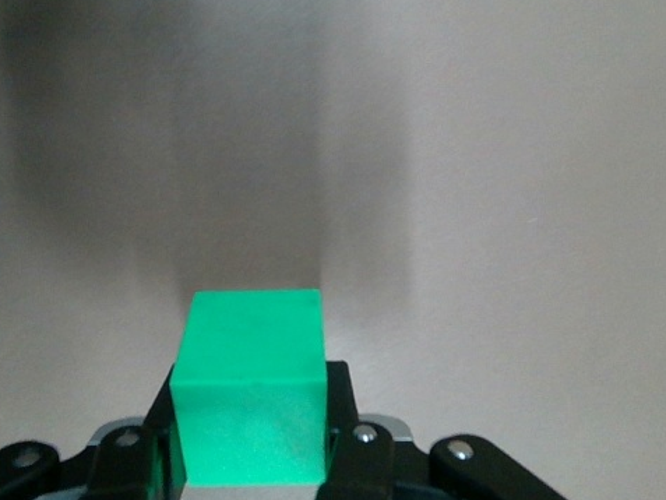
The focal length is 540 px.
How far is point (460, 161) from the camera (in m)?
0.196
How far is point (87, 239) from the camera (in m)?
0.190
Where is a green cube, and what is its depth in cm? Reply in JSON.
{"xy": [250, 369], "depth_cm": 12.6}
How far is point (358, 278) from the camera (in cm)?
19.6
